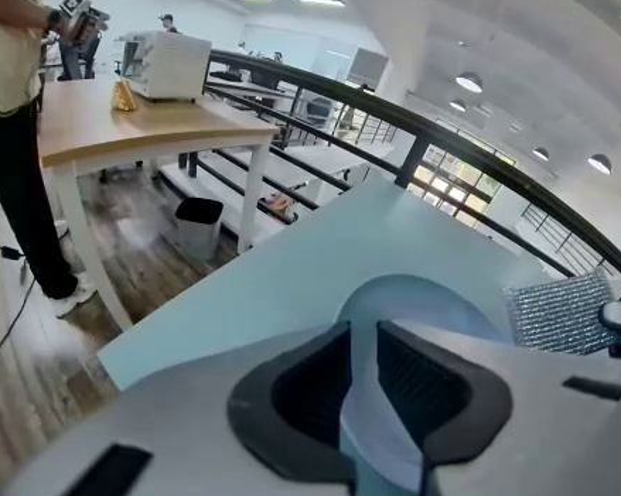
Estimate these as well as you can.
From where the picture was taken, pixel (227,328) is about 0.2 m away.
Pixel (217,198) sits 1.5 m from the camera.
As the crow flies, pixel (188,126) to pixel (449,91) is 7.0 m.
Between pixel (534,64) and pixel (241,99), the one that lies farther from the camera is pixel (534,64).
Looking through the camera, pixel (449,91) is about 4.3 m away.
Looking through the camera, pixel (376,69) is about 3.8 m away.
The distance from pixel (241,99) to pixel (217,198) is 0.7 m.
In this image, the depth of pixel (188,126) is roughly 0.6 m.
